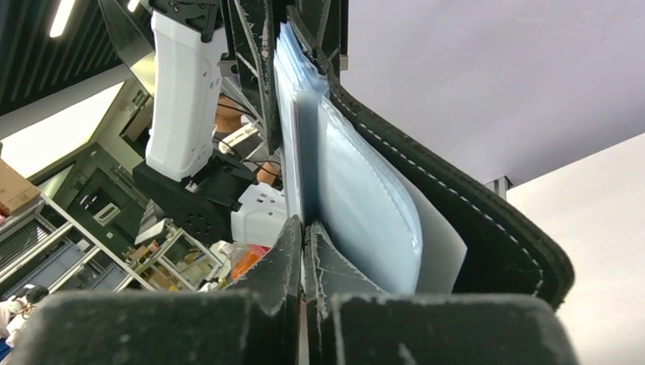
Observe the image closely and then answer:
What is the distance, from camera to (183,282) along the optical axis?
4.37 m

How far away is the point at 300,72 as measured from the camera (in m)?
0.13

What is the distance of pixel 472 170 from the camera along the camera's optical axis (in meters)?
0.67

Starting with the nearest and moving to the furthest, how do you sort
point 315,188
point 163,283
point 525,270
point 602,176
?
point 525,270 < point 315,188 < point 602,176 < point 163,283

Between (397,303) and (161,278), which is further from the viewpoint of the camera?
(161,278)

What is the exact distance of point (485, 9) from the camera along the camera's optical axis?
0.53 meters

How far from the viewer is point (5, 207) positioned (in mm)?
2797

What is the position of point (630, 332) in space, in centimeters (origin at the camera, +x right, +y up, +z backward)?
(27.4, -13.4, -34.3)

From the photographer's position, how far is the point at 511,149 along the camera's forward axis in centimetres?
62.3

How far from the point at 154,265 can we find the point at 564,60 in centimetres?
461.1

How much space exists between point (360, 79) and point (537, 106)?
0.906ft

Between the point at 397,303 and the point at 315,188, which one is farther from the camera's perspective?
the point at 315,188

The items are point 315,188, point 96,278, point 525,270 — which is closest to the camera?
point 525,270

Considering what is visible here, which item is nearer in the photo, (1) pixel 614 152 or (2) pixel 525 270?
(2) pixel 525 270

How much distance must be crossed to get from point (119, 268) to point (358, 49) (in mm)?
3384

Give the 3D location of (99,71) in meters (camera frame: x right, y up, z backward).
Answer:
(-2.478, 1.231, -4.026)

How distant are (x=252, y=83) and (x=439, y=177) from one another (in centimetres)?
14.3

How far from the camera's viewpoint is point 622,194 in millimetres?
461

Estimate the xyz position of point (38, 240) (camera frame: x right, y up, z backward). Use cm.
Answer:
(-244.3, -50.0, -309.7)

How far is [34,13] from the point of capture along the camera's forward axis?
2.64 meters

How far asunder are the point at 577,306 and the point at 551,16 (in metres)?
0.37

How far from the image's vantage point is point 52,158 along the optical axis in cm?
413.2

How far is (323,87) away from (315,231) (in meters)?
0.05
